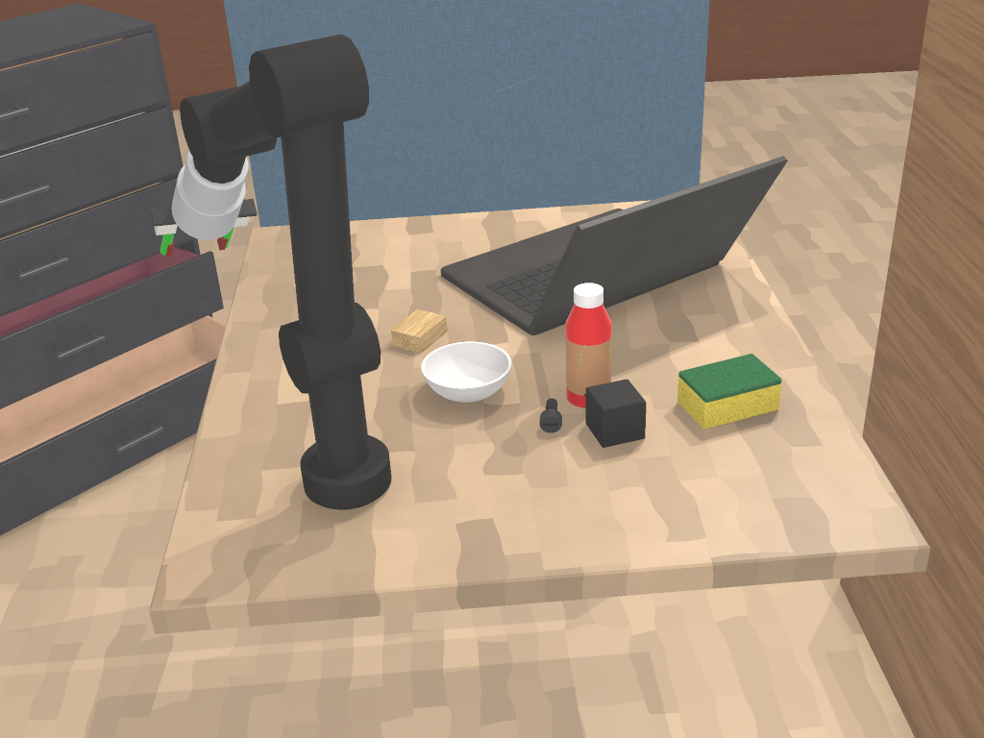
the sponge at (728, 390) camera distance:
112.9 centimeters
estimated 3D distance, the sponge at (728, 390) to the point at (501, 520):
27.3 centimeters
the bowl at (466, 370) z-depth:
124.3 centimeters
